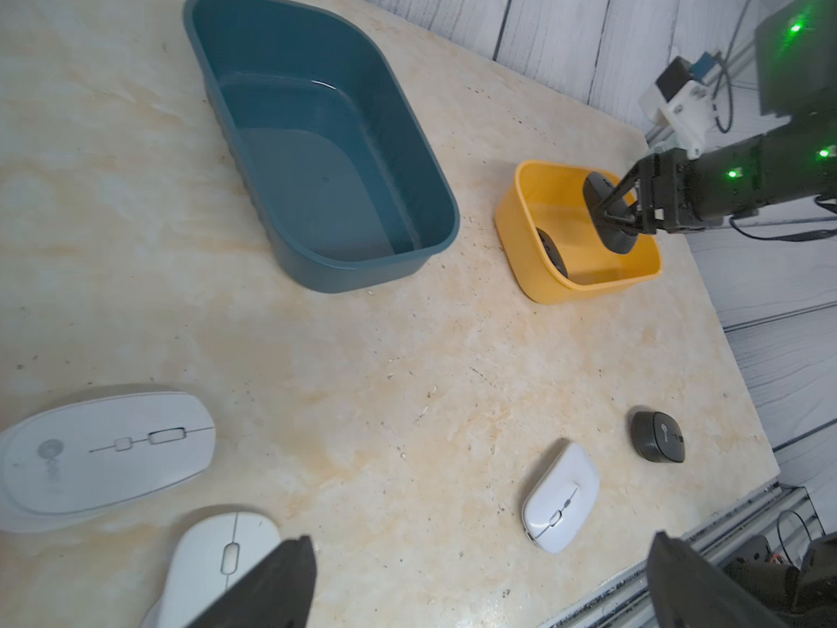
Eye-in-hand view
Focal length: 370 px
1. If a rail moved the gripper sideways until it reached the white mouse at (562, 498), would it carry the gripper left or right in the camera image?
right
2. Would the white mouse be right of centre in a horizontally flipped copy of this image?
no
